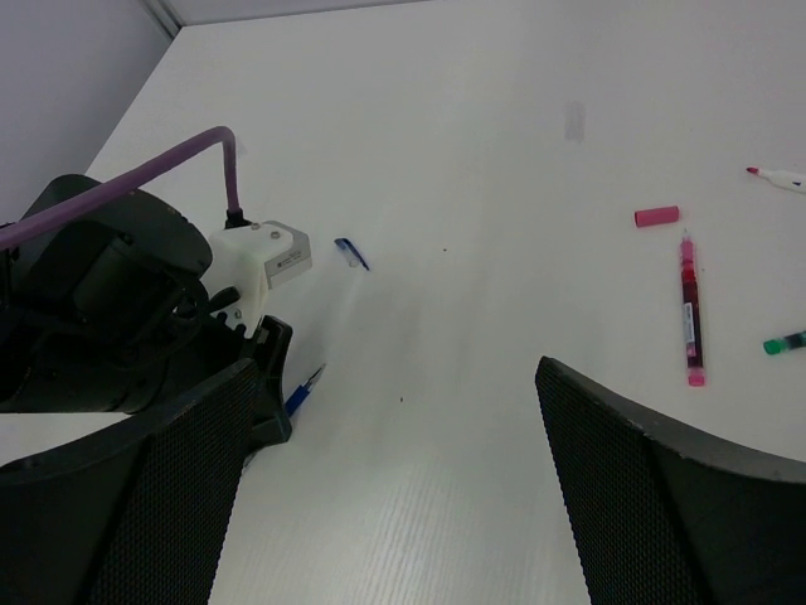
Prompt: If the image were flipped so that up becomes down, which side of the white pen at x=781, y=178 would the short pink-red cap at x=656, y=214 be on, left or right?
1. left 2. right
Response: 1

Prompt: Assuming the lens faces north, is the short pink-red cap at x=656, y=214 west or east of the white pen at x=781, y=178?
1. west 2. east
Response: 1

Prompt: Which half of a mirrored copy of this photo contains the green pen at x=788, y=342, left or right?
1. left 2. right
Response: 1

